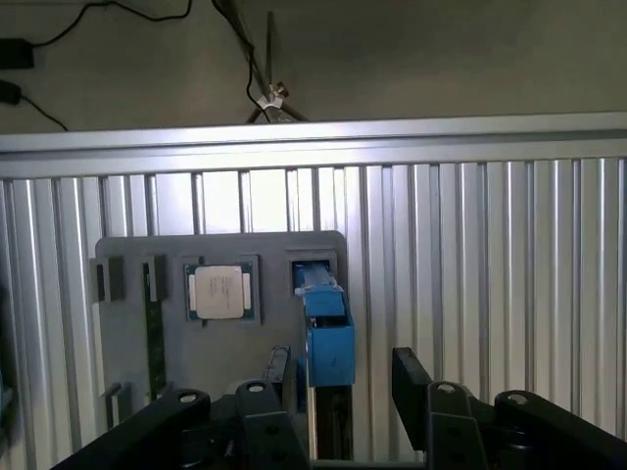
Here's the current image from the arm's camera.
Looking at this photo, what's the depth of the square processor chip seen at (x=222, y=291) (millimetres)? About 306 mm
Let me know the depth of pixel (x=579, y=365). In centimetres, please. About 33.0 cm
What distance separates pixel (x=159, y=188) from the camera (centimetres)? About 32.0 cm
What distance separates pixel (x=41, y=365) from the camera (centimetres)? About 32.6 cm
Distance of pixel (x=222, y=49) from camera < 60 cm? No
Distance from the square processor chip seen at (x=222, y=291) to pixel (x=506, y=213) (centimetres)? About 24.5 cm
